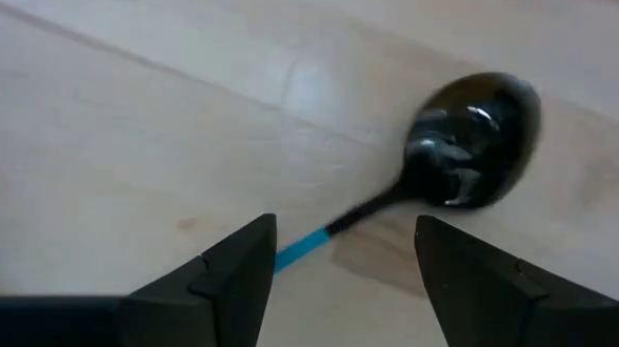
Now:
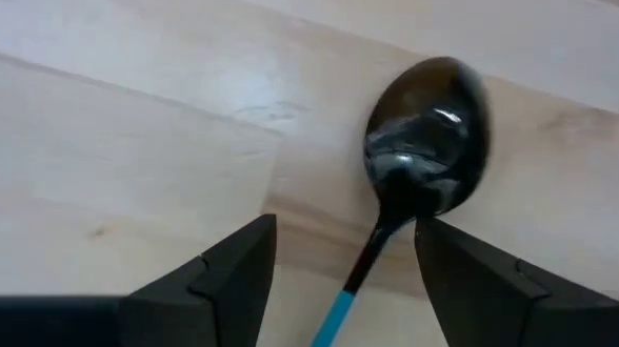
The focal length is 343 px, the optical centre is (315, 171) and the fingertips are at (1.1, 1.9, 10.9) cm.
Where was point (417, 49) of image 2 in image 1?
[491, 66]
